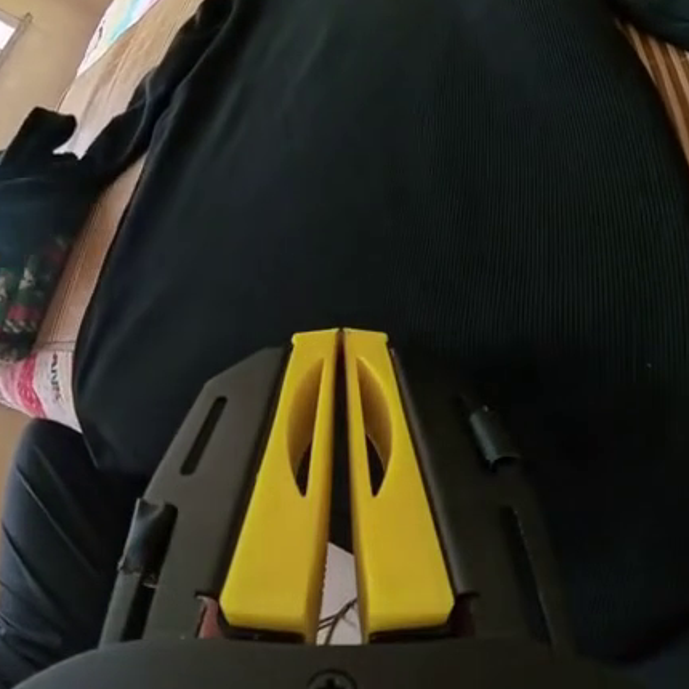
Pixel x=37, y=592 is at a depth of 440 mm.
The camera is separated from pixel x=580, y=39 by 214 mm.
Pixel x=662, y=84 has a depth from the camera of 203 mm.
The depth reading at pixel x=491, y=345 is 230 mm.
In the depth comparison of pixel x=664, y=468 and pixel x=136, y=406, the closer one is pixel x=664, y=468.
